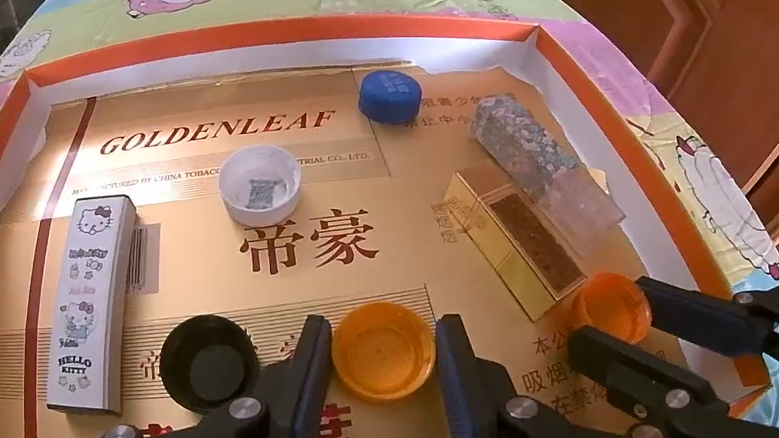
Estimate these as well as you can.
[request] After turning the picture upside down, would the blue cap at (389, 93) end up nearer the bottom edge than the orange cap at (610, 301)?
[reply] yes
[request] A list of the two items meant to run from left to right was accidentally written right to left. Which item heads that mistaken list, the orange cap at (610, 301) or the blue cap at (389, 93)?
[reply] the orange cap
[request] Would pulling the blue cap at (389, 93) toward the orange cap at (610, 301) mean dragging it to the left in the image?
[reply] no
